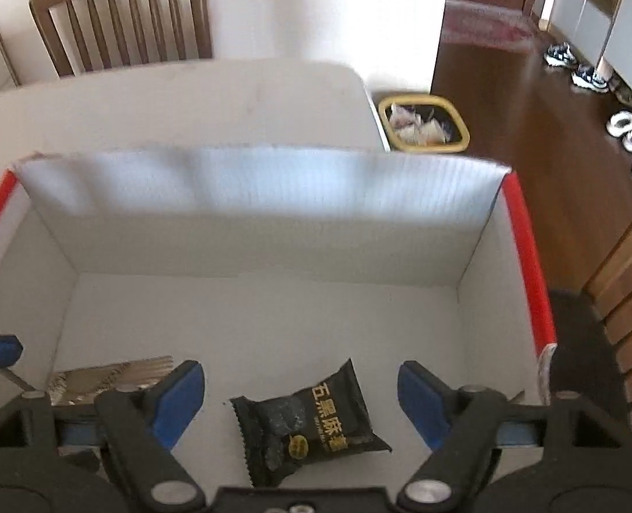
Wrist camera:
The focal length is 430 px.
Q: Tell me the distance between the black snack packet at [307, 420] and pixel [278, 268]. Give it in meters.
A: ~0.104 m.
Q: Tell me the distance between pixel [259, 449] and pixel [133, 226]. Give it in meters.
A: ~0.147 m.
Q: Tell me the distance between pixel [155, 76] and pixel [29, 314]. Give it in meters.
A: ~0.328 m.
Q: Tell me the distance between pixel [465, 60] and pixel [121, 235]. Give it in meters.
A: ~2.089 m.
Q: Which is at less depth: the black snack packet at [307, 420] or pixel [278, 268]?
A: The black snack packet at [307, 420].
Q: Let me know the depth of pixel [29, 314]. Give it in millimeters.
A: ~220 mm.
